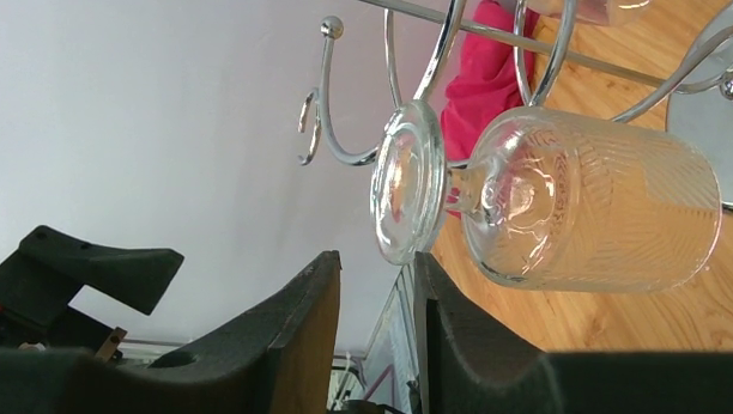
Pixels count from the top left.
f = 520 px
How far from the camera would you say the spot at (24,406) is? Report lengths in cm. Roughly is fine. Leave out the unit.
3
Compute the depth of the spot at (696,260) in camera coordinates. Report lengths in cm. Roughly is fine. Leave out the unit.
17
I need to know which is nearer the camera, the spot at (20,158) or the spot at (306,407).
spot at (306,407)
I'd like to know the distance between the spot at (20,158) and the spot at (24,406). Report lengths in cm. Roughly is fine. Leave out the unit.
80
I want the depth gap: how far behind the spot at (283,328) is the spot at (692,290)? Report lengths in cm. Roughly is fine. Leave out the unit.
23
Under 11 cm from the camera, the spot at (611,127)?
no
